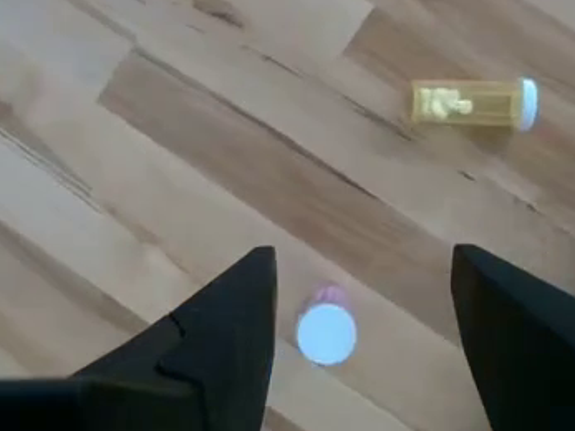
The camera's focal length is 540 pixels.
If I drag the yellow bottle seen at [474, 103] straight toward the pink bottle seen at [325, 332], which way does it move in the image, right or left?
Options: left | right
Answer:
left
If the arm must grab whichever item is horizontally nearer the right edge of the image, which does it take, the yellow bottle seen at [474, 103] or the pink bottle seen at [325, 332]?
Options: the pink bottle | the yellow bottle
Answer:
the yellow bottle
